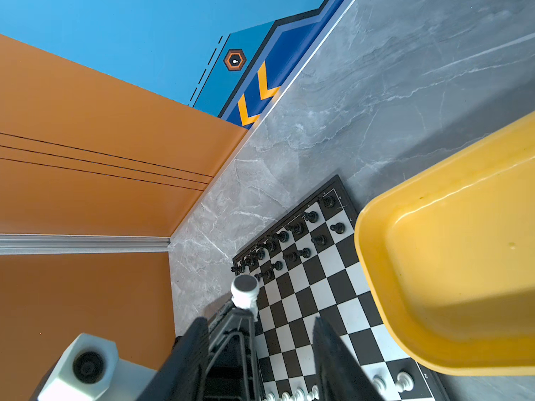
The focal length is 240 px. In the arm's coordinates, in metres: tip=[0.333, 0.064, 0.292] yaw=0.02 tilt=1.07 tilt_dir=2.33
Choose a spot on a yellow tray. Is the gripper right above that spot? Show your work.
Yellow tray: at (482, 244)
Where the gripper would land: (452, 280)
Offset right in the image: about 0.031 m
Offset up in the image: about 0.034 m
Image right, in the arm's axes = (cos(yaw), sin(yaw)) = (cos(0.02), sin(0.02)) = (1.000, 0.020)
Image up, in the arm's axes = (-sin(yaw), cos(yaw)) = (-0.020, 1.000)
Move = offset right * image right + offset up * image up = 0.031 * (1.000, 0.020) + 0.034 * (-0.020, 1.000) = (0.030, 0.035) m
Goal = tip + move = (0.333, 0.064) + (0.030, 0.035) = (0.363, 0.099) m
Length of the move = sqrt(0.030^2 + 0.035^2) = 0.046 m
Lined up (within 0.02 m)? 0.046 >= 0.02, so no
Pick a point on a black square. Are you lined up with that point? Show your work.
Black square: at (363, 340)
Where the gripper would land: (452, 280)
Offset right in the image: about -0.101 m
Offset up in the image: about -0.076 m
Image right, in the arm's axes = (cos(yaw), sin(yaw)) = (cos(0.02), sin(0.02)) = (1.000, 0.020)
Image up, in the arm's axes = (-sin(yaw), cos(yaw)) = (-0.020, 1.000)
Move = offset right * image right + offset up * image up = -0.101 * (1.000, 0.020) + (-0.076) * (-0.020, 1.000) = (-0.099, -0.078) m
Goal = tip + move = (0.333, 0.064) + (-0.099, -0.078) = (0.234, -0.014) m
Length of the move = sqrt((-0.099)^2 + (-0.078)^2) = 0.126 m
Lined up (within 0.02 m)? 0.126 >= 0.02, so no
